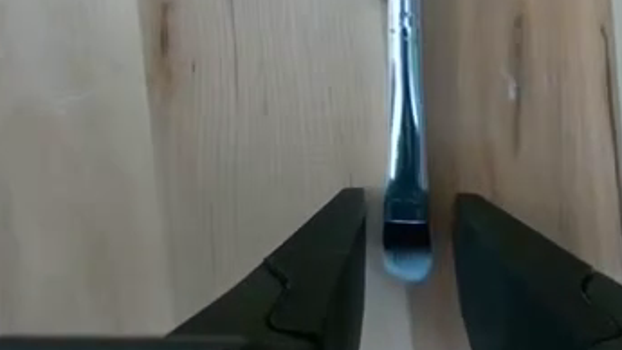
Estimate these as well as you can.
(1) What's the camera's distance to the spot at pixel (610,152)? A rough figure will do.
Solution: 0.10 m
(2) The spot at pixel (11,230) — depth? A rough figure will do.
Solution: 0.10 m
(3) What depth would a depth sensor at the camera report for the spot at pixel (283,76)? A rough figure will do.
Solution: 0.10 m
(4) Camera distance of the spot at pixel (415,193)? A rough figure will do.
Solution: 0.10 m
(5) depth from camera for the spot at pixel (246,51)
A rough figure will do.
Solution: 0.10 m
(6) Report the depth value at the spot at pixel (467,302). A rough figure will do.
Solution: 0.09 m
